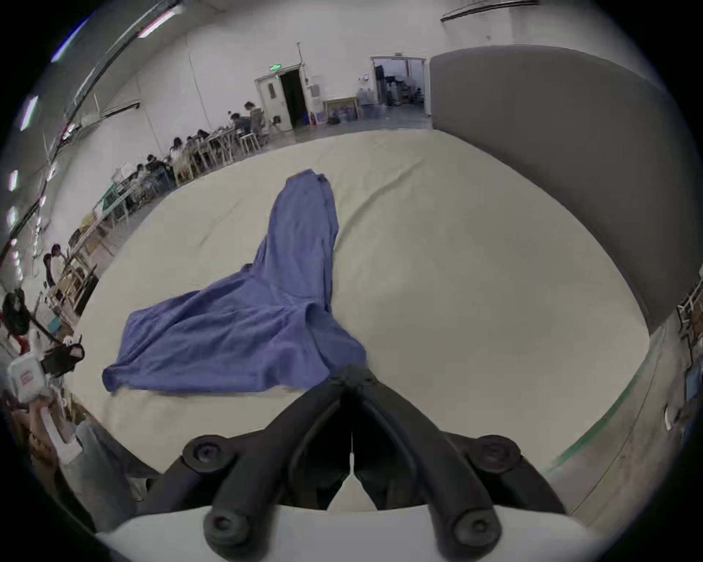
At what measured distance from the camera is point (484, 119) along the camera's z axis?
56.7 cm

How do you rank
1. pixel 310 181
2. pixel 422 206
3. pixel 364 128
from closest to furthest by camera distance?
pixel 422 206 < pixel 310 181 < pixel 364 128

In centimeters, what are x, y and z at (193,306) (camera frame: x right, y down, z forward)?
(-27.4, 4.3, 29.3)

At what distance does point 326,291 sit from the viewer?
0.950 ft

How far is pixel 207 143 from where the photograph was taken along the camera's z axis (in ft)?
11.66

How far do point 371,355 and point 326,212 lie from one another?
316 millimetres

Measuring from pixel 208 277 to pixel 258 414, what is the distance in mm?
290

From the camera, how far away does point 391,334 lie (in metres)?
0.24

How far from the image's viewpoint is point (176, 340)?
0.823ft

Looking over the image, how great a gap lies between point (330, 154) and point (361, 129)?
170.66 inches

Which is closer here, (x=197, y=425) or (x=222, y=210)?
(x=197, y=425)

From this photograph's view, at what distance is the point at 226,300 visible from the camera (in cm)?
30.1

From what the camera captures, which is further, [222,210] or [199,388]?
[222,210]

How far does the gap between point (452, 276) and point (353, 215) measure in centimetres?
22.9

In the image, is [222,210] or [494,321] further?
[222,210]

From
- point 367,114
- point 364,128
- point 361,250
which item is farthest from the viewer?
point 367,114

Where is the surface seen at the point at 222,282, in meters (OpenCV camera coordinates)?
(-0.223, 0.001, 0.317)

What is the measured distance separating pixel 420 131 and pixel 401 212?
930 millimetres

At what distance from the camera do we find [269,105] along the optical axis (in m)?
4.69

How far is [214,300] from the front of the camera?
0.998ft

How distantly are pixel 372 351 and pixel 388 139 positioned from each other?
0.97 meters

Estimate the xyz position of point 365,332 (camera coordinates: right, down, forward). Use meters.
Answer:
(0.017, 0.061, 0.246)

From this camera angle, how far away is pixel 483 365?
19.5cm
